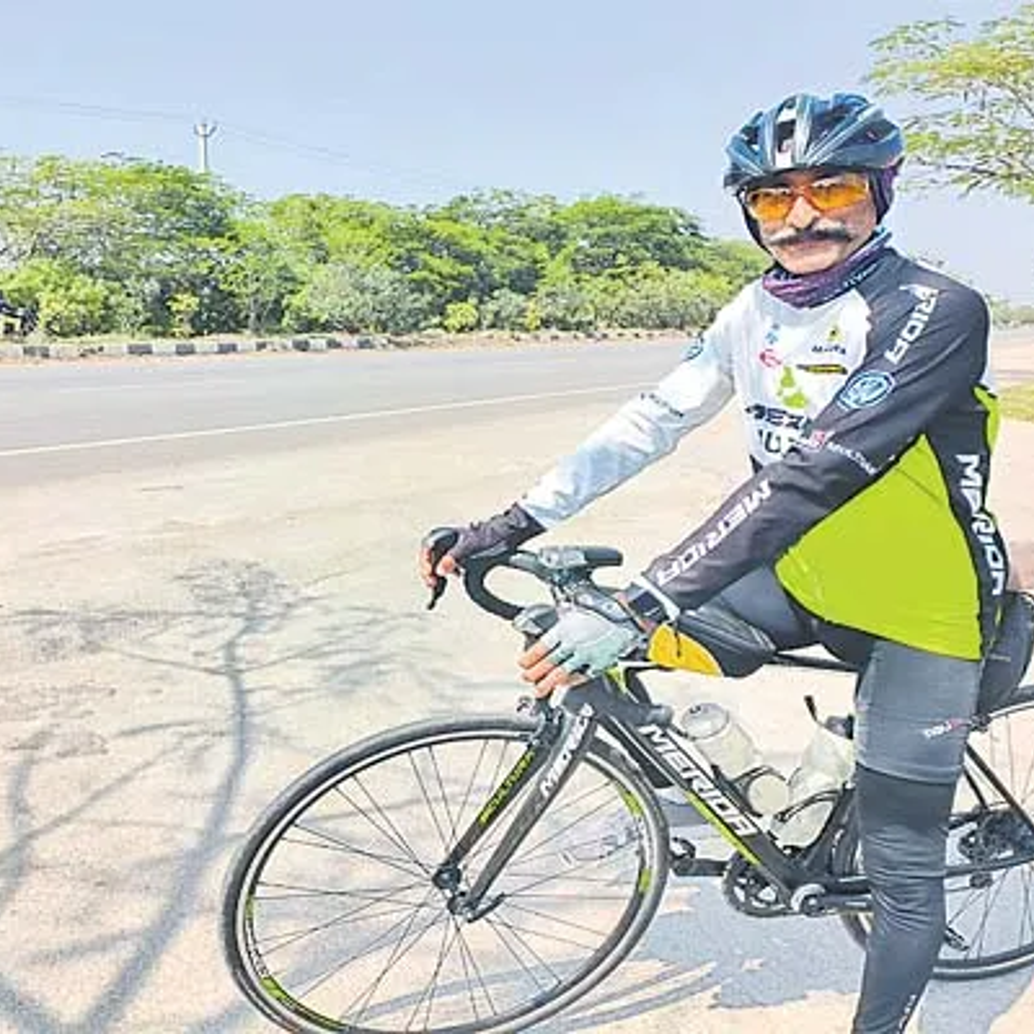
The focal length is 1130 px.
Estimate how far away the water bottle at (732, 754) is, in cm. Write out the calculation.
Opposite edges: (690, 706), (783, 811)
Physical span ≈ 26.9 cm
Span in the image = √((783 - 690)² + (811 - 706)²) = 140 px
Distance = focal length · physical span / span in the image = 1130 · 26.9 / 140 = 217.1 cm
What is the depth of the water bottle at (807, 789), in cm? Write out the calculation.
Opposite edges: (849, 716), (785, 846)
Physical span ≈ 28.9 cm
Span in the image = √((849 - 785)² + (846 - 716)²) = 145 px
Distance = focal length · physical span / span in the image = 1130 · 28.9 / 145 = 225.2 cm
